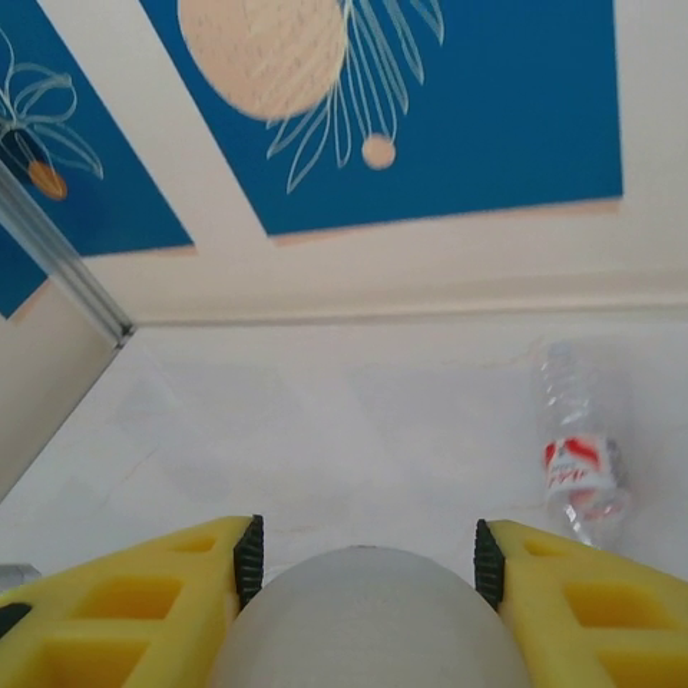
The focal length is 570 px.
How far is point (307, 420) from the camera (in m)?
0.649
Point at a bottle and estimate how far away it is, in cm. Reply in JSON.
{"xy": [582, 459], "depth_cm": 42.8}
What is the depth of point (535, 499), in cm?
48.6
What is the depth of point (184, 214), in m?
0.739
